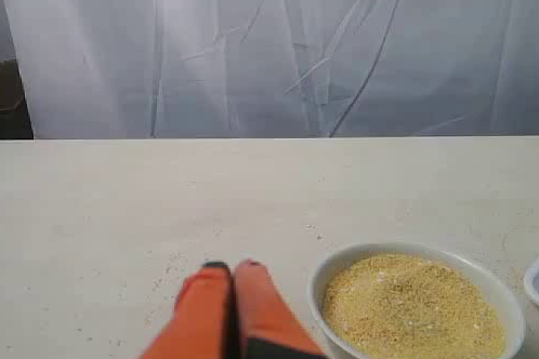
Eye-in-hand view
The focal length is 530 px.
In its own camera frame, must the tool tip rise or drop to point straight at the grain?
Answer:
down
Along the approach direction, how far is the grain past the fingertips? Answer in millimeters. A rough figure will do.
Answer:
189 millimetres
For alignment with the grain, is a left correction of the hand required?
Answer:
no
